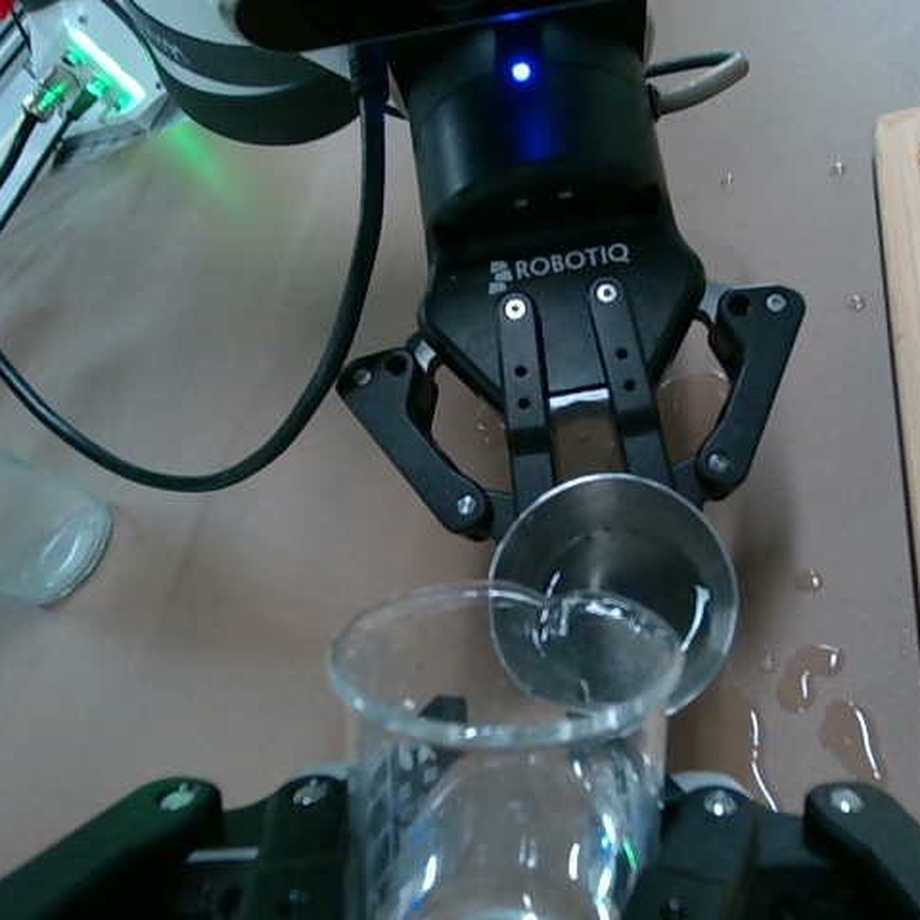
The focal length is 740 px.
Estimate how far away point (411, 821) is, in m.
0.10
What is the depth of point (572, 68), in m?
0.19
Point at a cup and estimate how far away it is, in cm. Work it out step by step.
Position in the image: (551, 767)
Edge pixels: (349, 751), (664, 751)
Size in the image = 664 - 349 = 315 px
Actual size ≈ 4.6 cm
Distance from the camera = focal length × actual size / size in the image = 740 × 4.6 / 315 = 10.8 cm
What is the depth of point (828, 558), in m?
0.26
